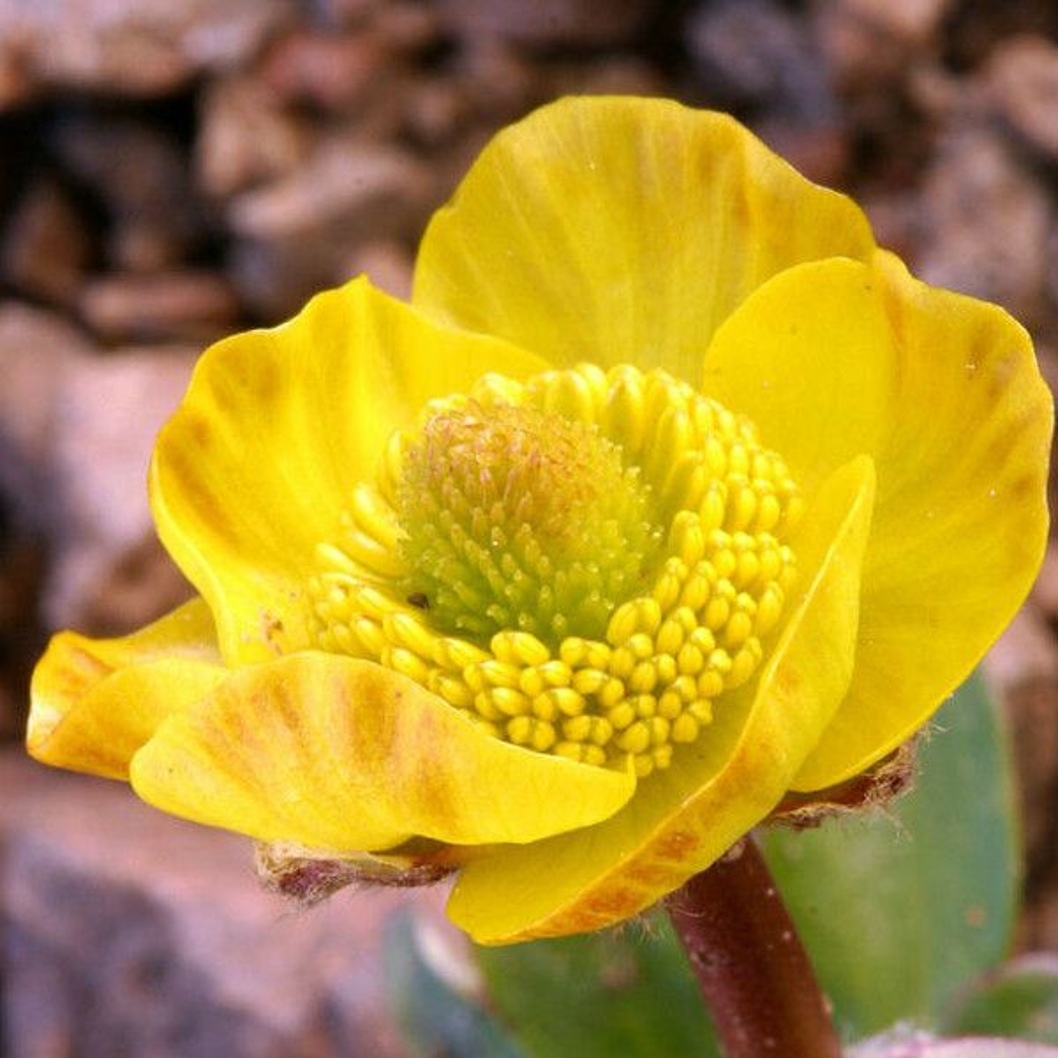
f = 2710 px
How far is point [538, 554] located from point [364, 838]? Answer in meters. Round it.
The Euclidean distance from point [538, 554] to point [364, 838] measures 0.01 m.
Depth of the green leaf seen at [910, 879] from the viewer? Answer in meters. Round it.
In camera coordinates, the green leaf seen at [910, 879] has a depth of 0.11 m.
The yellow petal seen at [923, 455] is how far from the camera? Answer in meters. Round it.
The yellow petal seen at [923, 455] lies at roughly 0.08 m from the camera.
I'd like to know the distance between the flower center seen at [568, 559] and the yellow petal seen at [923, 455]. Answer in meters. Round it.
The distance from the flower center seen at [568, 559] to the yellow petal seen at [923, 455] is 0.01 m.
